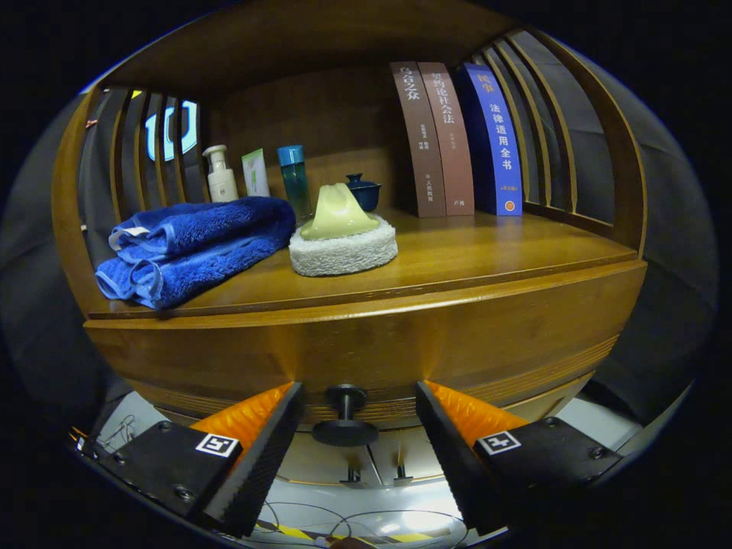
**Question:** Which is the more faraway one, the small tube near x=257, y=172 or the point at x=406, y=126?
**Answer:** The small tube near x=257, y=172.

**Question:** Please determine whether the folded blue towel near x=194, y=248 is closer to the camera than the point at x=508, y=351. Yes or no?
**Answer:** No.

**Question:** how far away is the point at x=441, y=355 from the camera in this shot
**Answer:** 119 millimetres.

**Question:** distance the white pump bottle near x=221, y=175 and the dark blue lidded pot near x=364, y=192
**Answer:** 228 millimetres.

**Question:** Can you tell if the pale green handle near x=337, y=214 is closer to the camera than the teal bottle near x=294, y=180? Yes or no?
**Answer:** Yes.

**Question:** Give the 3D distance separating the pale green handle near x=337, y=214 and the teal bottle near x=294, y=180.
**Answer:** 234 millimetres.

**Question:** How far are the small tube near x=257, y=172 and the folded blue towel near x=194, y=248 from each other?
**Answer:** 231 millimetres.

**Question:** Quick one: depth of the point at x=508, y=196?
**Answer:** 261 millimetres.

